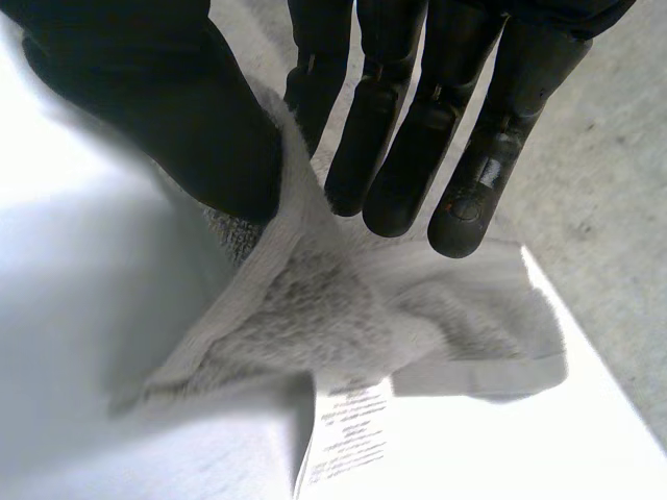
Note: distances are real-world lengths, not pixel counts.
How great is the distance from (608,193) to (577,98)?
13.2cm

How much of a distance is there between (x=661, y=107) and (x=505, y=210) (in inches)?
8.33

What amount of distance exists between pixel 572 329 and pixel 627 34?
37.3cm

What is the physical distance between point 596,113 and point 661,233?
171mm

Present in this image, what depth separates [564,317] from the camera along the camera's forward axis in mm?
519

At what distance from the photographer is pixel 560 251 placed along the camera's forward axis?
21.90 inches

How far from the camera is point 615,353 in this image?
0.520 metres

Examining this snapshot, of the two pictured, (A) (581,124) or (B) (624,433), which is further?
(A) (581,124)

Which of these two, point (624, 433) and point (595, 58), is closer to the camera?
point (624, 433)

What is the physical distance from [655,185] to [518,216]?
0.520ft

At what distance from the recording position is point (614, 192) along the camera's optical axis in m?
0.517

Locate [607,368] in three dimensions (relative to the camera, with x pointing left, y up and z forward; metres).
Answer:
(-0.356, -0.156, 0.522)

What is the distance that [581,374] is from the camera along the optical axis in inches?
16.54

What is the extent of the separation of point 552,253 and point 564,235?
28 millimetres

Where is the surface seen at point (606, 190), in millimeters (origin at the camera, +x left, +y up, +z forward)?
(-354, 73, 522)

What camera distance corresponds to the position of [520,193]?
0.585m

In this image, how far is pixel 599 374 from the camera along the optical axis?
47.5 cm

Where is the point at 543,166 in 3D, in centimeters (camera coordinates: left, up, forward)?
(-29.7, 11.2, 56.7)

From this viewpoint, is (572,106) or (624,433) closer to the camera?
(624,433)

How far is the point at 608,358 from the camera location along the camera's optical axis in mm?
524

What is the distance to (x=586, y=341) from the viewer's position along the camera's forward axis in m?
0.522
